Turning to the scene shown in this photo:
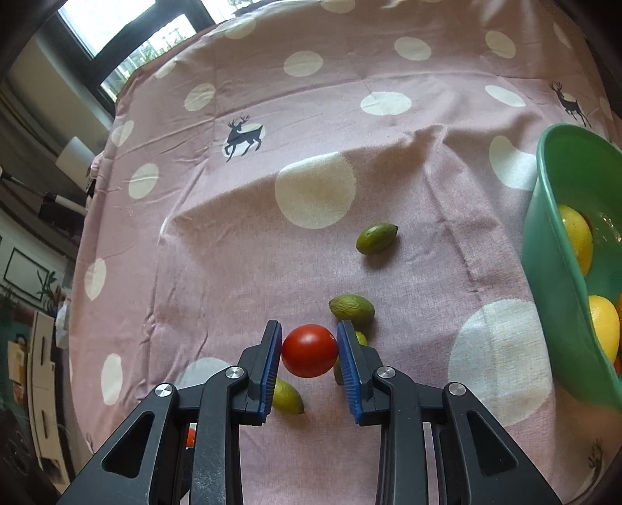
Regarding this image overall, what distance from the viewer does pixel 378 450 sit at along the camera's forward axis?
0.105 meters

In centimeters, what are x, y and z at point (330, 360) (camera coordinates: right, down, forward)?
(1.0, 4.5, 10.8)

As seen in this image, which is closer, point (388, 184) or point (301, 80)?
point (388, 184)

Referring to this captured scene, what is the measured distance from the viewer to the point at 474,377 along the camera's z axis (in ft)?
0.312

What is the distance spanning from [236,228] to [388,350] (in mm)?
157

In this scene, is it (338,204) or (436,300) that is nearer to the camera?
(436,300)

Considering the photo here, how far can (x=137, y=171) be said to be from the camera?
32.3 centimetres

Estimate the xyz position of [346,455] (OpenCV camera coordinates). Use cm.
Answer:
(2.2, 11.5, 11.0)

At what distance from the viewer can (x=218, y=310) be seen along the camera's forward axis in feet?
0.611

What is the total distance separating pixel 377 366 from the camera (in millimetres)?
84

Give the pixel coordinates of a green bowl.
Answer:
(552,249)

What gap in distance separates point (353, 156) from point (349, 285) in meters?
0.103

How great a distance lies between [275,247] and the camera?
7.50 inches

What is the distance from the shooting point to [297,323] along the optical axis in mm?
162

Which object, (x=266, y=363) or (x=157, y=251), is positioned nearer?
(x=266, y=363)

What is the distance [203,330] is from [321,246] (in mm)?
119

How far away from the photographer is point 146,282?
0.796 feet

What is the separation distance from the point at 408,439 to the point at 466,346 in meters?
0.082
